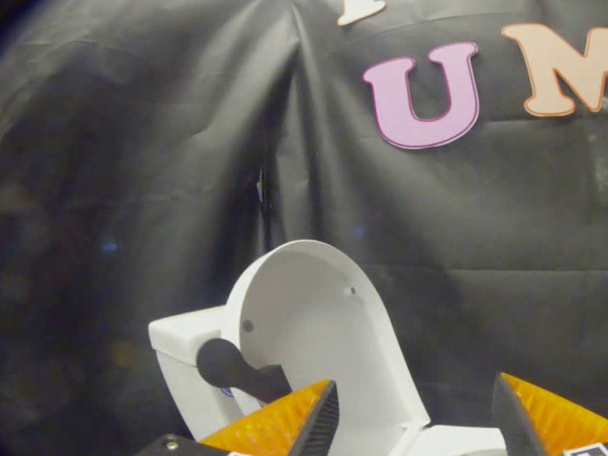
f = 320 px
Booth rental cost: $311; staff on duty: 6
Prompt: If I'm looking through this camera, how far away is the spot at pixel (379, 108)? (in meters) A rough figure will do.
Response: approx. 0.82 m

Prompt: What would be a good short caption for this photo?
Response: Gripper facing a white plastic fixture

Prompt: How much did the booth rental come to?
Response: The booth rental cost $311.

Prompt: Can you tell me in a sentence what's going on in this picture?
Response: A white plastic object with a rounded upright panel and a black knob-ended piece stands in front of a dark sheet decorated with cut-out letters, with orange gripper fingers at the bottom edge.

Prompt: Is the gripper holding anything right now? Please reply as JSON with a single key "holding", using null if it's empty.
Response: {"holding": null}

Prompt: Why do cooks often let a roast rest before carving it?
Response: Resting helps the meat hold on to its juices when it is sliced.

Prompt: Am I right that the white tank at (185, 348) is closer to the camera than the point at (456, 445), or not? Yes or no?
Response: yes

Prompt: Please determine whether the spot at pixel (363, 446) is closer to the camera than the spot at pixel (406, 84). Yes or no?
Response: yes

